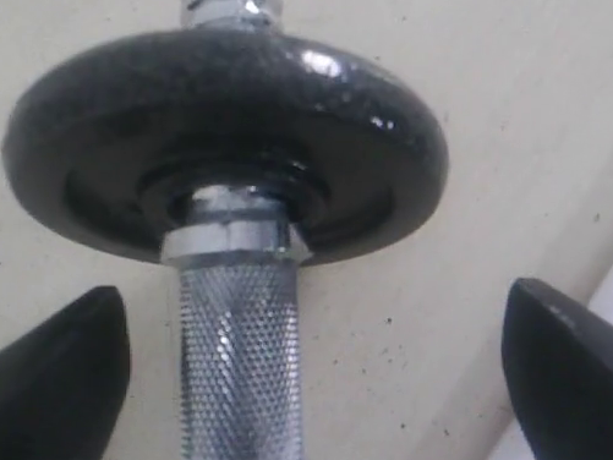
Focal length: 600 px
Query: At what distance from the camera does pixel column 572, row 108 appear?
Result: 17.5 centimeters.
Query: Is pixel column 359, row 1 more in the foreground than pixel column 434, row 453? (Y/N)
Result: N.
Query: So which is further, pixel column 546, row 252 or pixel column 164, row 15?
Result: Pixel column 164, row 15.
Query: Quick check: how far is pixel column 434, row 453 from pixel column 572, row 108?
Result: 10.5 centimeters.
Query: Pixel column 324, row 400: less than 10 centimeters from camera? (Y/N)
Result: N.
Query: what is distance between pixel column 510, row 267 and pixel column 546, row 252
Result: 1.1 centimeters.
